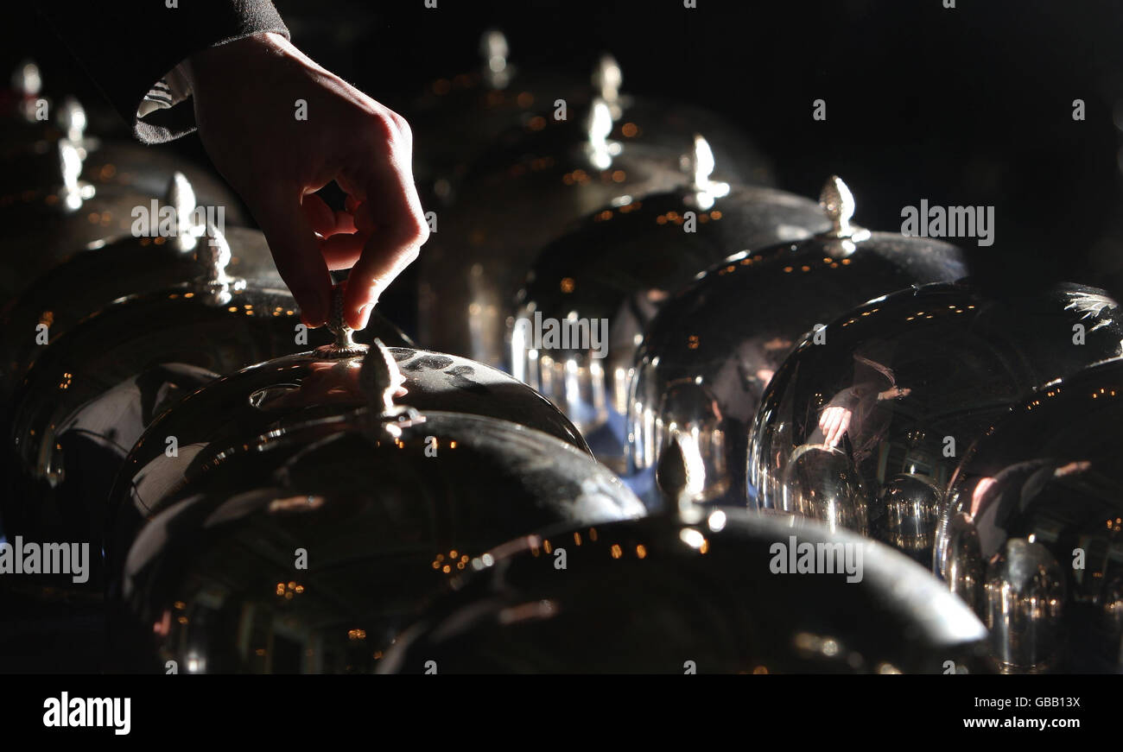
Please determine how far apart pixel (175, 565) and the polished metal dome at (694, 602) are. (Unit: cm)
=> About 23.1 centimetres.
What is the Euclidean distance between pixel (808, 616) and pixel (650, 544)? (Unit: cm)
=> I'd say 6.6 centimetres.
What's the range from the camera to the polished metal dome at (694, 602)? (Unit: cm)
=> 73.5 centimetres or so.
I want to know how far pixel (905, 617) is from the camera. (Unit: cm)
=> I'd estimate 73.8 centimetres.
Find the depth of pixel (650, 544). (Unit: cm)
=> Looks like 75.4 centimetres.
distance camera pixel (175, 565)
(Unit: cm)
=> 83.1 centimetres.
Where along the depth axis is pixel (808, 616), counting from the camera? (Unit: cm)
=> Approximately 73.2 centimetres.
